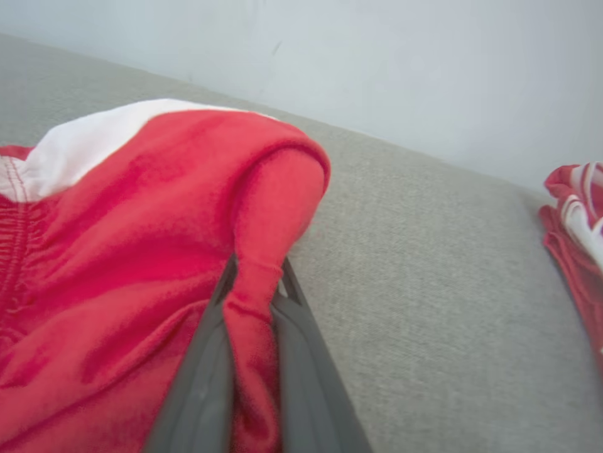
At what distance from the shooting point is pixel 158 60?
44.9 centimetres

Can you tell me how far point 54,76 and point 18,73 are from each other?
0.026m

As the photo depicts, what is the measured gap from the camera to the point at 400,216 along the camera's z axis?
21.5 cm

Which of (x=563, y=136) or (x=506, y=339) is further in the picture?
(x=563, y=136)

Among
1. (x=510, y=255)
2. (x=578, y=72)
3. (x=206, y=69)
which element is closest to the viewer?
(x=510, y=255)

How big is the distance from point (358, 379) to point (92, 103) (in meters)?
0.253

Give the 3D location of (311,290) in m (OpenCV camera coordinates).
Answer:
(0.005, 0.032, 0.157)

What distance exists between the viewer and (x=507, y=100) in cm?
40.3

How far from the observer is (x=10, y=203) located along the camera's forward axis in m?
0.132

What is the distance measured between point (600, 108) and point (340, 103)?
11.77 inches

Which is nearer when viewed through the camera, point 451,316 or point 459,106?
point 451,316

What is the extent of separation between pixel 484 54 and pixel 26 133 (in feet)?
1.463

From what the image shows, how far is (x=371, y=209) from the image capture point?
0.700ft

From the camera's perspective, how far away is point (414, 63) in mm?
398

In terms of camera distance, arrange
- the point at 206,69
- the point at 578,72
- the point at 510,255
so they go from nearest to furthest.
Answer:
1. the point at 510,255
2. the point at 578,72
3. the point at 206,69

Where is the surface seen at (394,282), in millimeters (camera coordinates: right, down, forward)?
(50, 31, 174)

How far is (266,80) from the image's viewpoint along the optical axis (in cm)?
44.1

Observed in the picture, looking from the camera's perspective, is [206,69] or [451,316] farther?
[206,69]

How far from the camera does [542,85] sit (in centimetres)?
38.6

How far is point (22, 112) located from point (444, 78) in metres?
0.426

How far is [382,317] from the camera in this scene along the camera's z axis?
0.157 metres

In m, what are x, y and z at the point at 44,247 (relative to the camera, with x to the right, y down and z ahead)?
(-0.113, 0.009, 0.124)
